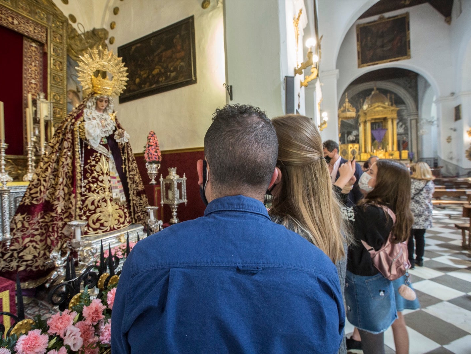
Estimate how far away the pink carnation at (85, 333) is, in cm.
124.3
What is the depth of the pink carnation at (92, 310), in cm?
127.8
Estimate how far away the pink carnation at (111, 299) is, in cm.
139.1
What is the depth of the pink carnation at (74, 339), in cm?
116.5
